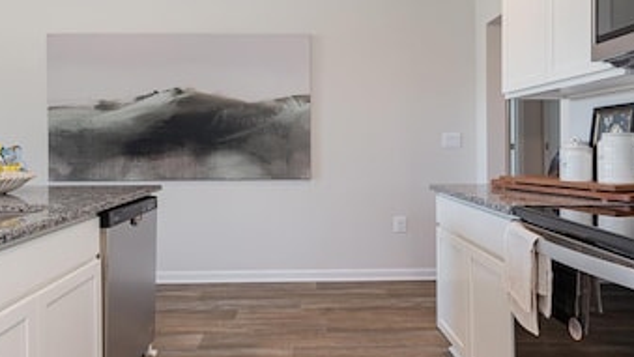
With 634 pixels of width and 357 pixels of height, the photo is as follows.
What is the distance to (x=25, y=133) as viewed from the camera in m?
3.97

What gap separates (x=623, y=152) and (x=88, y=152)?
348cm

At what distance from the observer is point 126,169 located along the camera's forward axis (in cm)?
396

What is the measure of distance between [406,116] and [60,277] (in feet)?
9.52

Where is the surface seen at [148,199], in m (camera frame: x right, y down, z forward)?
(-0.81, 0.09, 2.55)

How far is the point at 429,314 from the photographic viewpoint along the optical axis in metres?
3.26

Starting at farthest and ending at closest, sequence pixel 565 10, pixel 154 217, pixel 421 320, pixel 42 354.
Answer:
pixel 421 320, pixel 154 217, pixel 565 10, pixel 42 354

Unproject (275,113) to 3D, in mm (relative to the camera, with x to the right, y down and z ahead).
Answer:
(-313, -504, 3949)

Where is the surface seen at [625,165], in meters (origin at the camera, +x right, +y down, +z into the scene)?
(1.12, -0.05, 1.91)

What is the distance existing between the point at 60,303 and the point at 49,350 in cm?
14

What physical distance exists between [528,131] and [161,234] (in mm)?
2922

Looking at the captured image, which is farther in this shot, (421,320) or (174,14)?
(174,14)

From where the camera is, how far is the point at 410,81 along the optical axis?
4034 millimetres

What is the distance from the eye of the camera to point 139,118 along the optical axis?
3.93 metres

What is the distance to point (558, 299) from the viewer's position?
55.7 inches

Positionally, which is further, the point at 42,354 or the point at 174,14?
the point at 174,14

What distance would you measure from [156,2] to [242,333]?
99.2 inches

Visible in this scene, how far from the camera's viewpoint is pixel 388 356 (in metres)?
2.66

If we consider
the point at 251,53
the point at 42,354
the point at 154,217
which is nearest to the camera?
the point at 42,354

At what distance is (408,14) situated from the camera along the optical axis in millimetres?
4006

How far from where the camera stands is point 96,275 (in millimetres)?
2003

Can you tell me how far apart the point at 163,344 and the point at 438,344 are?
143 centimetres

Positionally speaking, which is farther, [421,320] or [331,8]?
[331,8]
